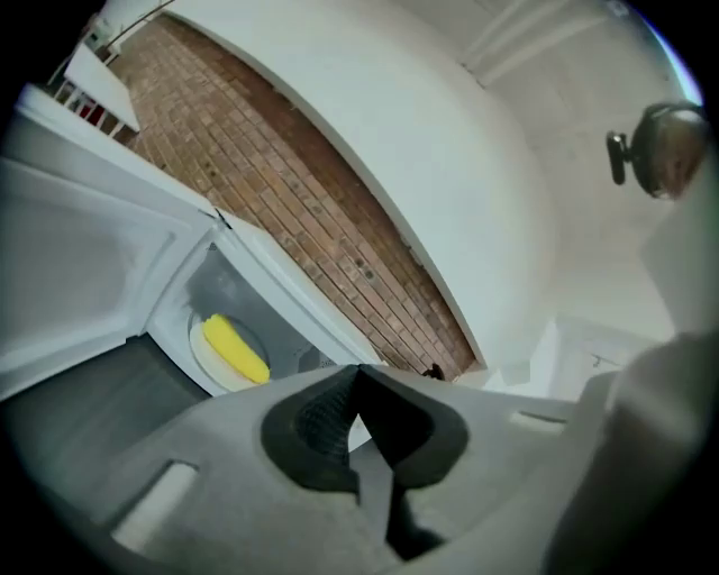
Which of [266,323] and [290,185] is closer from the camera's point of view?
[266,323]

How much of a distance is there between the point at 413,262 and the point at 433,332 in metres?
0.430

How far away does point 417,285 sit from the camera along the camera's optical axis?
823mm

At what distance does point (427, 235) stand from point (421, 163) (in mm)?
310

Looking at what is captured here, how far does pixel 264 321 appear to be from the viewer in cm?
40.2

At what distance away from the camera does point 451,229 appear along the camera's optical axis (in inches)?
26.78

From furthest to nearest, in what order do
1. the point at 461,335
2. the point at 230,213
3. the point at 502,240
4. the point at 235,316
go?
the point at 461,335 > the point at 502,240 > the point at 230,213 > the point at 235,316

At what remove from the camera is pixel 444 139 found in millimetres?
600

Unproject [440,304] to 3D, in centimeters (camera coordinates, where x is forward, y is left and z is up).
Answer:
(88.6, -45.3, -10.8)

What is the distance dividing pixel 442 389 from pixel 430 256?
2.224 feet

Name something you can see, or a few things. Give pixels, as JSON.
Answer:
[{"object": "pale round plate", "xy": [203, 350]}]

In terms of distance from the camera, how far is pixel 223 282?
0.360 m

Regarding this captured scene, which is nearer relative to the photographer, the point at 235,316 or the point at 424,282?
the point at 235,316

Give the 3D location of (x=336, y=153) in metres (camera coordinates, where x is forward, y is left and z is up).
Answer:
(0.618, 0.099, 0.571)

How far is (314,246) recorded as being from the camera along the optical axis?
2.184 ft

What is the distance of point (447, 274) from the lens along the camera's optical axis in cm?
71.4

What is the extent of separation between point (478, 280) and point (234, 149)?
1.306m

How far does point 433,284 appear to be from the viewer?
849mm
